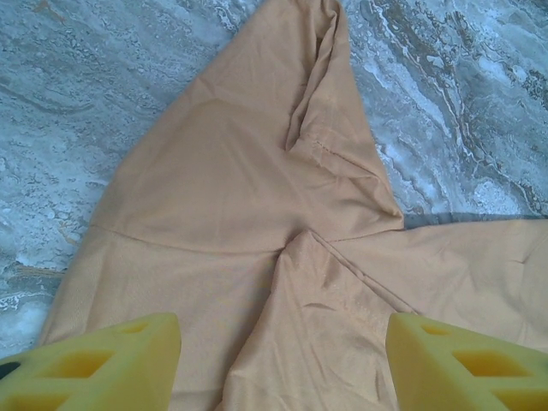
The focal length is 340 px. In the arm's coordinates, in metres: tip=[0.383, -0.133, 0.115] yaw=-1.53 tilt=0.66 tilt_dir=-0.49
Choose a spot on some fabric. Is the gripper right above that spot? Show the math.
Fabric: pixel (250, 218)
Spot straight below the gripper: (218, 288)
Gap right in the image ≈ 0.018 m
Gap up in the image ≈ 0.038 m
Image right, in the arm's axes = (cos(yaw), sin(yaw)) = (cos(-1.53), sin(-1.53)) = (0.041, -0.999)
Image up, in the arm's axes = (-sin(yaw), cos(yaw)) = (0.999, 0.041)
Move = gap right × image right + gap up × image up = 0.018 × (0.041, -0.999) + 0.038 × (0.999, 0.041) = (0.039, -0.016) m
New position = tip + move = (0.383, -0.133) + (0.039, -0.016) = (0.422, -0.149) m
Length of the move = √(0.039² + (-0.016)²) = 0.042 m
Lined up (within 0.02 m)? 0.042 ≥ 0.02, so no
